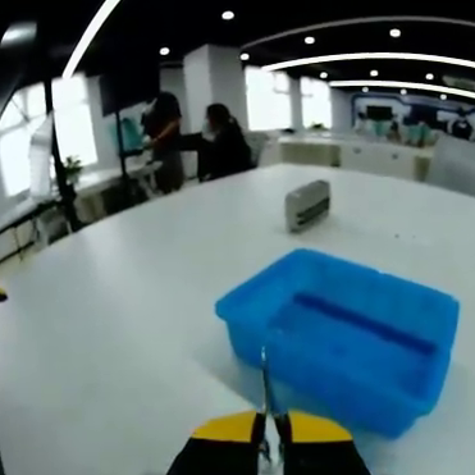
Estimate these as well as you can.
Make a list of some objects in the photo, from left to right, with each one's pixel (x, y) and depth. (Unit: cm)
1. green potted plant: [73, 167], 211.1 cm
2. gray box: [305, 206], 43.2 cm
3. blue plastic bin: [373, 346], 22.4 cm

